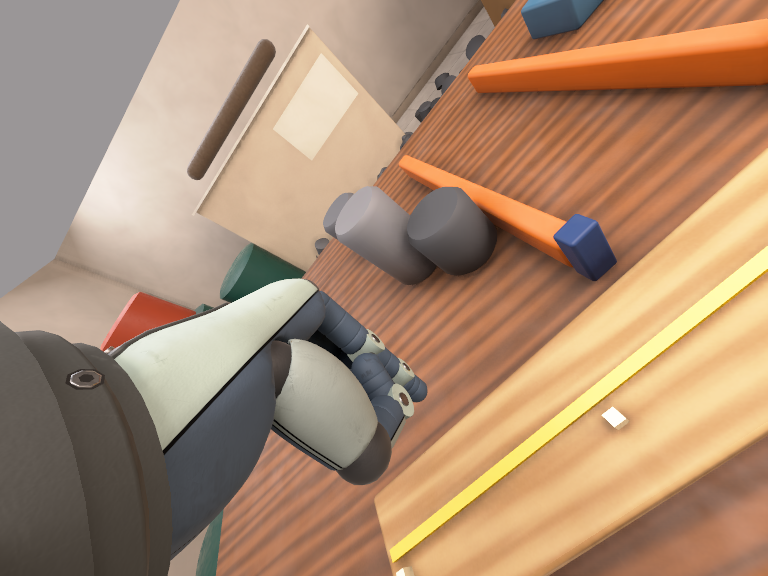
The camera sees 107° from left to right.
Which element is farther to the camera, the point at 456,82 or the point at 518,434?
the point at 456,82

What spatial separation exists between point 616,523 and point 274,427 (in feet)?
0.65

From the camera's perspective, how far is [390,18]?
251.7cm

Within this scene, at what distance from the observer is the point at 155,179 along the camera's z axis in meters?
2.60

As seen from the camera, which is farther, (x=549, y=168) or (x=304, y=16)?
(x=304, y=16)

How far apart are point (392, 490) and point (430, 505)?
43mm

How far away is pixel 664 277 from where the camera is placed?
7.34 inches

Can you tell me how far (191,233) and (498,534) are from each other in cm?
349.3

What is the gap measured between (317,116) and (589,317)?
7.466ft

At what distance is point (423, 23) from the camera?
261.0 centimetres

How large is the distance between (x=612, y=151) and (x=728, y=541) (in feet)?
0.98

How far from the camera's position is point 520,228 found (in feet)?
0.89

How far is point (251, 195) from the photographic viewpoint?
7.067 ft

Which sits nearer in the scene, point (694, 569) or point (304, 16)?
point (694, 569)

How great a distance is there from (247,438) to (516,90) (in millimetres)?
535

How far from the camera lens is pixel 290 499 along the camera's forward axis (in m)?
0.39

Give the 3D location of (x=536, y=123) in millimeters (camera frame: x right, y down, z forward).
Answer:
(198, -214, 371)

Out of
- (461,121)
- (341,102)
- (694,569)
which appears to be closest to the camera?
(694,569)

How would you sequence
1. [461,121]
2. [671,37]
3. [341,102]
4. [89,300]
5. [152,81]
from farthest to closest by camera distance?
[89,300] → [152,81] → [341,102] → [461,121] → [671,37]

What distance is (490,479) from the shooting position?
8.00 inches

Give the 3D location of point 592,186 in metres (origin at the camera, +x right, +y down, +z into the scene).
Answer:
(0.203, -0.099, 0.277)

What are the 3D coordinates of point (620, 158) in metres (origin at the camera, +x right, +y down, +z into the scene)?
(0.223, -0.122, 0.269)

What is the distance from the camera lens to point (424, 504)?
233 millimetres
